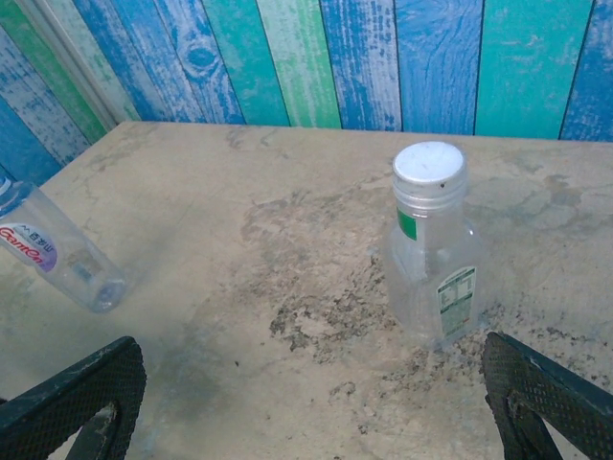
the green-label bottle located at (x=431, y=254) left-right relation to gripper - right
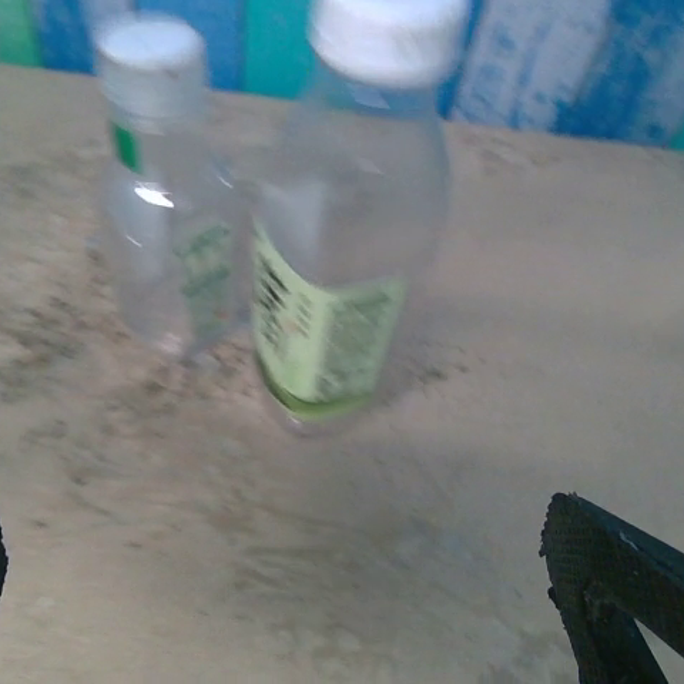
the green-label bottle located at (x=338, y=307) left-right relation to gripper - right
